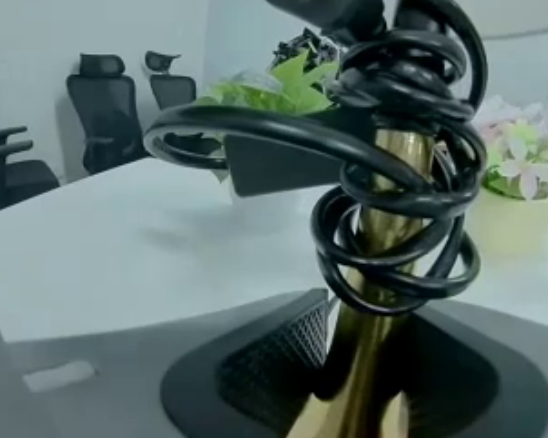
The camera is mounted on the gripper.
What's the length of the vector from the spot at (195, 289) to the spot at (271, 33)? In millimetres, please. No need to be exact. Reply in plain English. Going straight from the spot at (195, 289) to the spot at (271, 33) covers 2395mm.
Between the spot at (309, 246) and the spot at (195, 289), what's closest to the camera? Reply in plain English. When the spot at (309, 246) and the spot at (195, 289) are compared by distance to the camera, the closer is the spot at (195, 289).
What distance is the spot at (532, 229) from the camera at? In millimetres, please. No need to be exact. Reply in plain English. The spot at (532, 229) appears at a camera distance of 234mm.
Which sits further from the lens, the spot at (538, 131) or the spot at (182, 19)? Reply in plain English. Measured from the camera, the farther of the spot at (182, 19) and the spot at (538, 131) is the spot at (182, 19).
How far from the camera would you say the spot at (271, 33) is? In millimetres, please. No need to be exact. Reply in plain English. The camera is separated from the spot at (271, 33) by 2039mm.
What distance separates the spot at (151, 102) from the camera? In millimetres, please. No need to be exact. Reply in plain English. The estimated depth of the spot at (151, 102) from the camera is 2149mm.
